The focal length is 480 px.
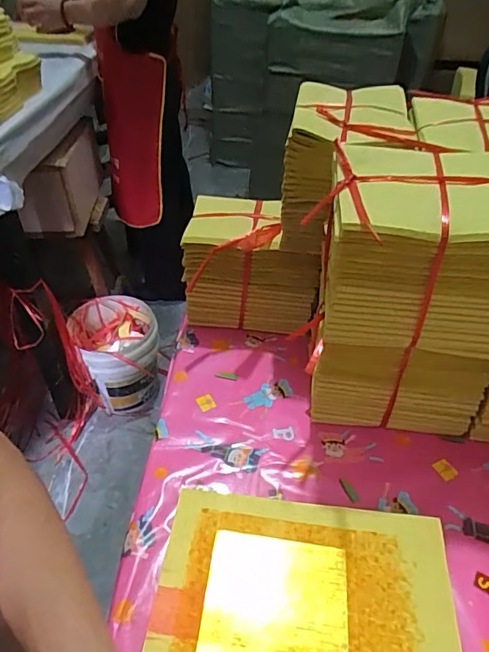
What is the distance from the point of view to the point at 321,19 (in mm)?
1942

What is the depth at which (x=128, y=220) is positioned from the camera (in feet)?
5.07

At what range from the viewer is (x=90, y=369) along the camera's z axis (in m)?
1.27

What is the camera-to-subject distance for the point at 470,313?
0.38 meters

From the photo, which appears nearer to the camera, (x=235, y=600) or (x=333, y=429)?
(x=235, y=600)

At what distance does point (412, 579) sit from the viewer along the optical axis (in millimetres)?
381

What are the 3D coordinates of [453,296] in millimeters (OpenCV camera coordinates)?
(163, -23, 370)

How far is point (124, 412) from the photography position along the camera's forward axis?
56.06 inches

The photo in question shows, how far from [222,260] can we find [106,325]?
38.83 inches

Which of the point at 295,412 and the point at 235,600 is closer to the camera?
the point at 235,600

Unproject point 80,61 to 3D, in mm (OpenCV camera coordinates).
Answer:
(-451, -727, 1308)

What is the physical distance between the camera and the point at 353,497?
46.0 cm

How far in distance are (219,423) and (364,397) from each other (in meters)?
0.16

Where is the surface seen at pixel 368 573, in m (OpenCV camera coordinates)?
(0.100, 0.199, 0.383)

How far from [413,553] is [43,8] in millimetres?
1631

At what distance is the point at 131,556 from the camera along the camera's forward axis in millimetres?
412

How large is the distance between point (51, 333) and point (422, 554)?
1.08 meters

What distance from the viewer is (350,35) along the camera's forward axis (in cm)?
192.0

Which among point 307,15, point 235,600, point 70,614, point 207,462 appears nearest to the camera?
point 70,614

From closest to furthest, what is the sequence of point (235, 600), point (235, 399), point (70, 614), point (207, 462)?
1. point (70, 614)
2. point (235, 600)
3. point (207, 462)
4. point (235, 399)

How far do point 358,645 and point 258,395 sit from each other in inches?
10.18

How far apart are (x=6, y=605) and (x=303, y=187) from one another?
407 millimetres

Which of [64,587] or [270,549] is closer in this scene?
[64,587]
